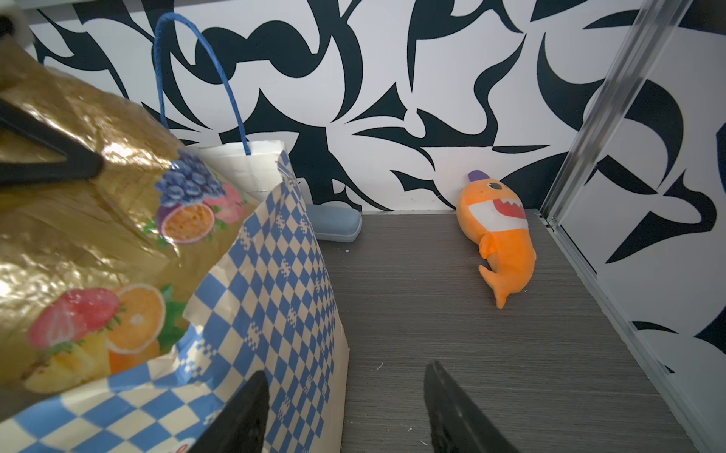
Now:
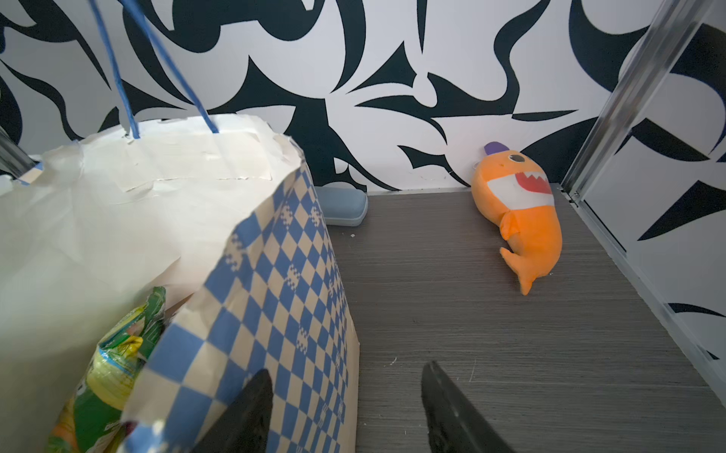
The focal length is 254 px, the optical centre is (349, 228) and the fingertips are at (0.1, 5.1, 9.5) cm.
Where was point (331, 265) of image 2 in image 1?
[318, 266]
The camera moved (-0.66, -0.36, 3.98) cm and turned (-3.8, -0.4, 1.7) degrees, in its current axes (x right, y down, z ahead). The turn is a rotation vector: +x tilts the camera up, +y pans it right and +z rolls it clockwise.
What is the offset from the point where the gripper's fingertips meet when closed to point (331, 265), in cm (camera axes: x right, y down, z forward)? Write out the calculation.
In image 1: (318, 266)
Lens distortion: small, but non-square pixels can throw off triangulation
Estimated depth ≈ 16.2 cm
Right of the camera ≈ -1.2 cm
Down from the camera ≈ 2.2 cm
Offset = (right, down, depth) − fingertips = (-1.2, 2.2, 16.2) − (0.1, 5.1, 9.5) = (-1.3, -2.9, 6.7) cm
Between the fingers? no
